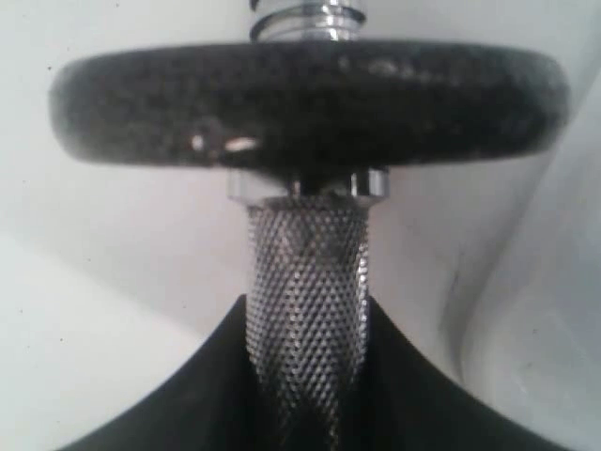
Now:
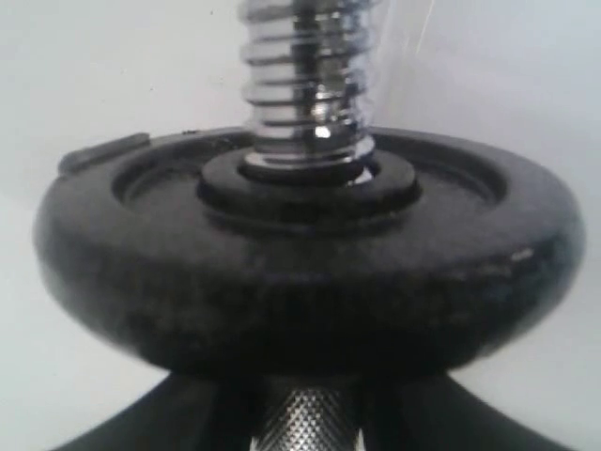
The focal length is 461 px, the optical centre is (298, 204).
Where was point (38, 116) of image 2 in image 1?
out of view
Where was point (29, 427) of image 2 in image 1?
[136, 369]
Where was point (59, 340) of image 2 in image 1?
[190, 268]
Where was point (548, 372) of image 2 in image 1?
out of view
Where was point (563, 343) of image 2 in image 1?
out of view
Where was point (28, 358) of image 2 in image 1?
[150, 284]
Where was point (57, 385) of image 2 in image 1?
[179, 323]
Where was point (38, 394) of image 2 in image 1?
[153, 330]
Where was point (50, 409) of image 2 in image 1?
[165, 351]
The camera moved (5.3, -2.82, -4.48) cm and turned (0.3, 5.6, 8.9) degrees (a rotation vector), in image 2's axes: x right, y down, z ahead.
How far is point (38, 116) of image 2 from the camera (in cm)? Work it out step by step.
Match in image 1: out of view, so can't triangulate
Estimated depth ≈ 19.2 cm
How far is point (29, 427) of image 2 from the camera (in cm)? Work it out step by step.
Match in image 1: (136, 369)
Lens distortion: small
Without the rotation = (136, 369) rotated by (-0.3, -5.6, -8.9) degrees = (113, 406)
Parallax in x = 113 - 29 = 84 px
Pixels from centre = 113 - 298 = -185 px
Depth = (focal length · move right - pixels from centre · move ahead) / parallax = (461 · 5.3 - (-185) · (-4.48)) / 84 = (2443.3 - 828.8) / 84 = 1614.5 / 84 = 19.2 cm
